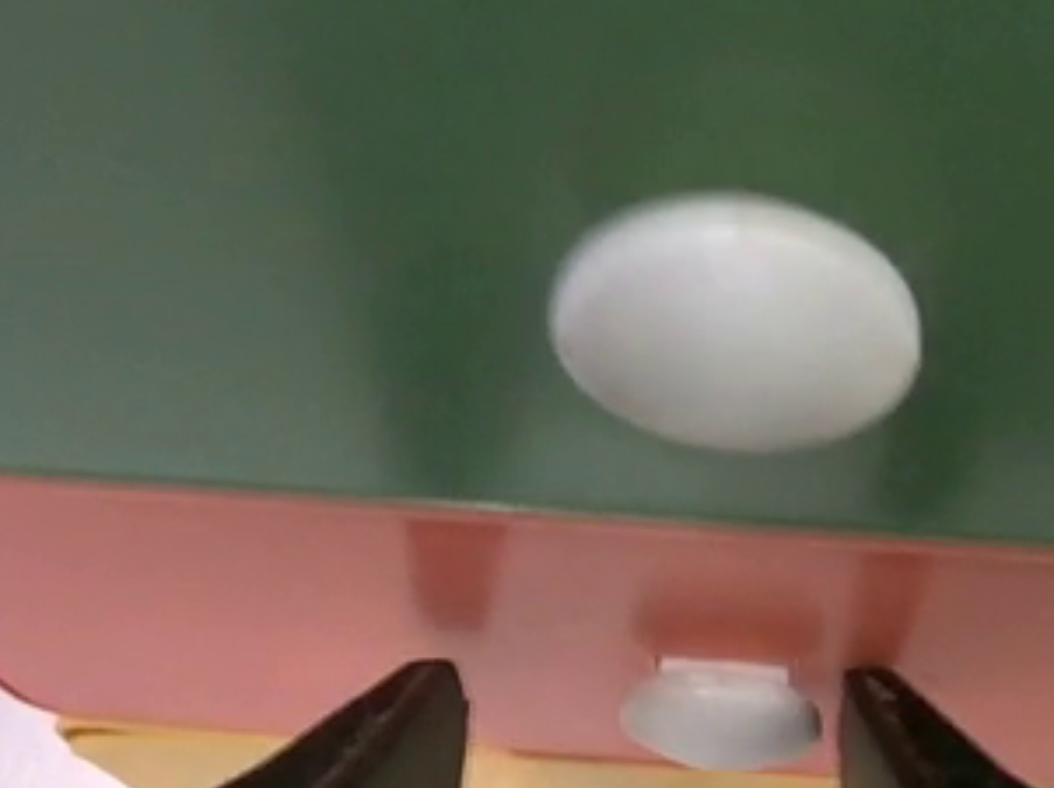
How wide does the white knob at pixel column 740, row 323 measure? Give it in centimetres. Number only.
2.5
How far is the white knob at pixel column 740, row 323 from me, looking through this camera? Give it in centimetres. Number only.
9.0
